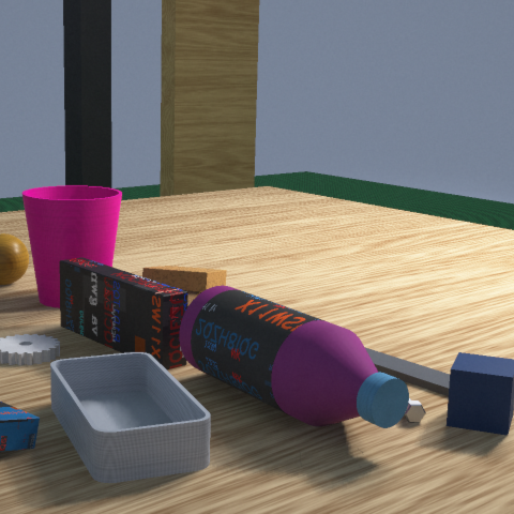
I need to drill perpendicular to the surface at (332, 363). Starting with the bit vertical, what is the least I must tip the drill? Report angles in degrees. 48°
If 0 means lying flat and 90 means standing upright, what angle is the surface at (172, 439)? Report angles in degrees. 90°
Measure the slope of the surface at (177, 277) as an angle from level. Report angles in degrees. 79°
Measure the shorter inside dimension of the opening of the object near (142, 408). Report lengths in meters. 0.06 m
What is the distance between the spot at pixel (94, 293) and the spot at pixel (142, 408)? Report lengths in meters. 0.16 m
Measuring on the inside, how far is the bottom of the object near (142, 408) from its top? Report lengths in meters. 0.03 m
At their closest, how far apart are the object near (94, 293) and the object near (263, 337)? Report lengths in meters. 0.02 m
